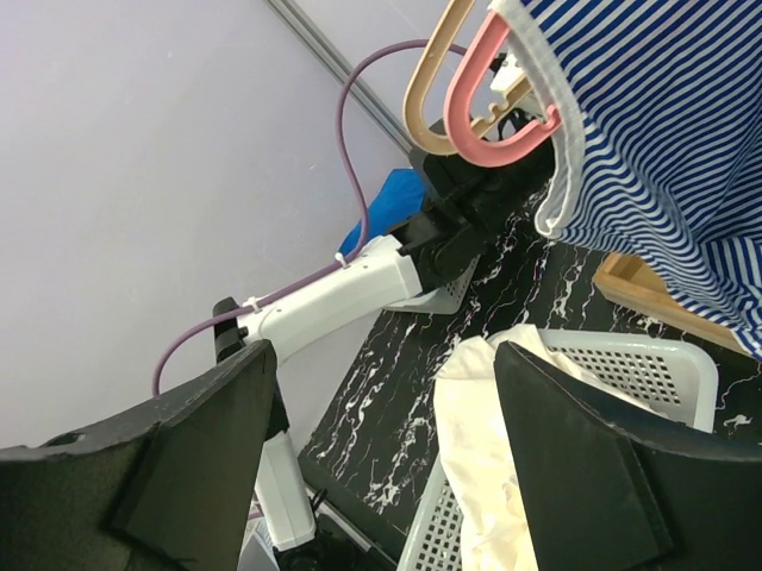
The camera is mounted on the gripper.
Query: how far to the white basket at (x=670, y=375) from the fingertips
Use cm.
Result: 43.6 cm.
